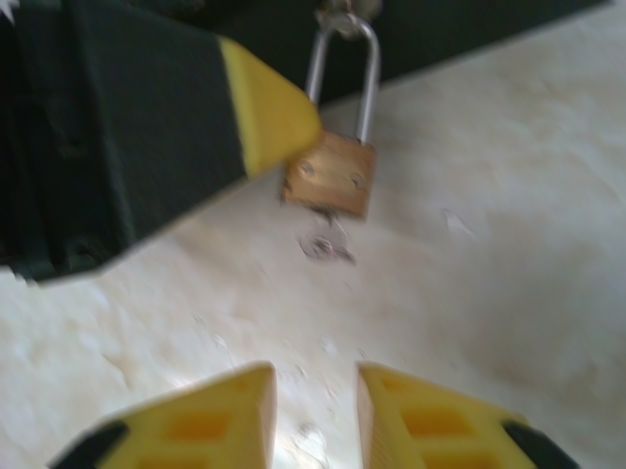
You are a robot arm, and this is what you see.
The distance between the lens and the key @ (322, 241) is 132 mm.
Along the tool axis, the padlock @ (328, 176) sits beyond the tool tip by 54 mm.
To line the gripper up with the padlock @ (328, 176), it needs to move 5 mm right.
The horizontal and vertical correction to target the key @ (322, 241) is 3 mm right and 14 mm up.
